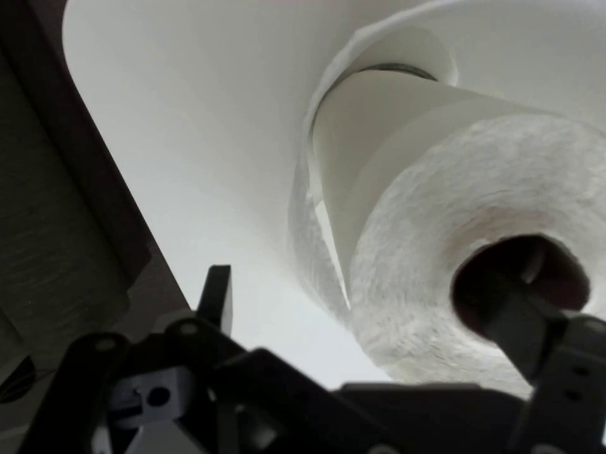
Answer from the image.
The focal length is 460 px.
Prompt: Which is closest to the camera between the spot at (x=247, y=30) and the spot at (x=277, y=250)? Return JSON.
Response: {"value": "spot at (x=247, y=30)"}

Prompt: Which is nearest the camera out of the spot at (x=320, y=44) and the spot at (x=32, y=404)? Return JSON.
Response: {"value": "spot at (x=320, y=44)"}

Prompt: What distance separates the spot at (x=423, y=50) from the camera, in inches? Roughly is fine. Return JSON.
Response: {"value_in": 16}

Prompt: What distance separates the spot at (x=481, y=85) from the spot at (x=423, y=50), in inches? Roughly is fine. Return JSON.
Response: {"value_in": 2}

